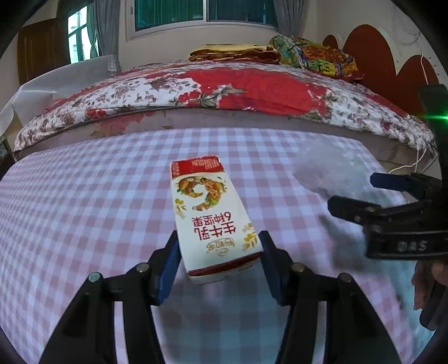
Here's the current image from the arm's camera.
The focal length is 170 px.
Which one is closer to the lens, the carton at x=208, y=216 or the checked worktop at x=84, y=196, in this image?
carton
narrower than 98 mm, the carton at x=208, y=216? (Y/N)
Y
